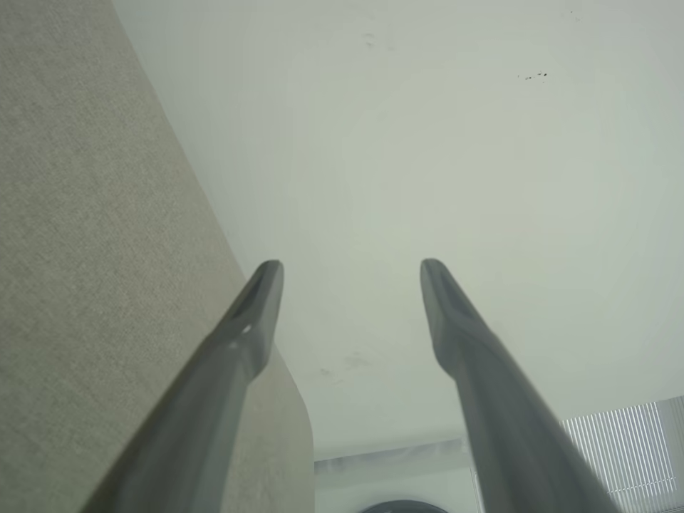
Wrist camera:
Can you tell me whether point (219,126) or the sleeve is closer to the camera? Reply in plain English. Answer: I can't see the sleeve here.
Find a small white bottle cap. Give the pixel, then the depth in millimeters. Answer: The camera can't see the small white bottle cap from here.
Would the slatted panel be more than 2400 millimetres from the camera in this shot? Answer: No.
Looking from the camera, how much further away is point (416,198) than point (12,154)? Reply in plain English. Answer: 465 millimetres more distance.
